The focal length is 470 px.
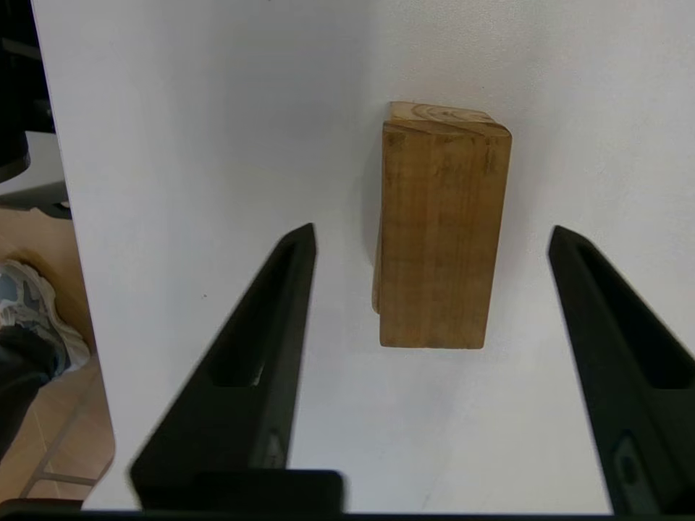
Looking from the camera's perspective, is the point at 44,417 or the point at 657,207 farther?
the point at 44,417

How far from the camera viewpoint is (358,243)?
0.24 m

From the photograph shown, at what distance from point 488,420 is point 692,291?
0.446ft

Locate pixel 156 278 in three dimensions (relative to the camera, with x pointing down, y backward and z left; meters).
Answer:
(0.010, -0.252, 0.099)

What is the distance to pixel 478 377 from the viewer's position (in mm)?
267

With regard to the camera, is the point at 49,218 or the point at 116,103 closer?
the point at 116,103

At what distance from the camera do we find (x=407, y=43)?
0.20m

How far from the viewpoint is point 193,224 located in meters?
0.24

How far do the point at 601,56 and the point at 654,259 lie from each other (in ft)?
0.35

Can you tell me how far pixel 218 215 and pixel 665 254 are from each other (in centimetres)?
22.8

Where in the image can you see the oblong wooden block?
(439, 231)

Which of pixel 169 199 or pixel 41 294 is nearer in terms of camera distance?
pixel 169 199

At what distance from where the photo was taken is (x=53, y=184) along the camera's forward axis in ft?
2.26

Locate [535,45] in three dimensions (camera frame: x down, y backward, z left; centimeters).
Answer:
(-9.2, -19.4, -8.1)

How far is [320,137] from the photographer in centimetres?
21.7

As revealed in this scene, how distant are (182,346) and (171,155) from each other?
0.352ft

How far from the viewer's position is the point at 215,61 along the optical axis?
207mm

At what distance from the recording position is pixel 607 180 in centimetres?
21.5
